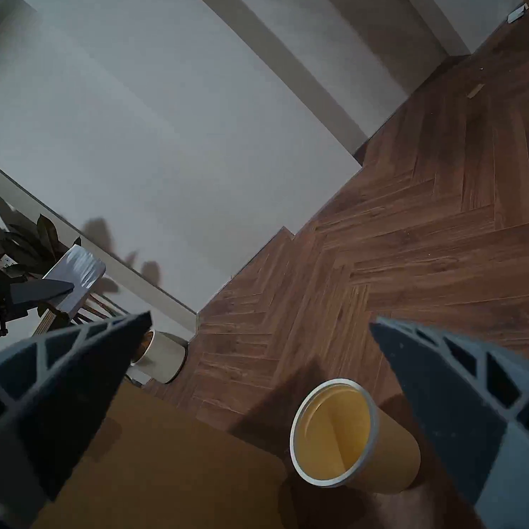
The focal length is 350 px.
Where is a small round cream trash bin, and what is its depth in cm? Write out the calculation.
Location: (345, 442)
Opposite edges: (302, 403), (394, 492)
Apparent size = sqrt((394 - 302)**2 + (492 - 403)**2) = 128 px
True size ~ 26.2 cm
Distance from the camera = focal length * true size / apparent size = 350 * 26.2 / 128 = 71.6 cm
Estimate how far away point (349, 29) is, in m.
1.655
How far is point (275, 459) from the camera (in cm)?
90.2
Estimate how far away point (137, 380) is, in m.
1.988
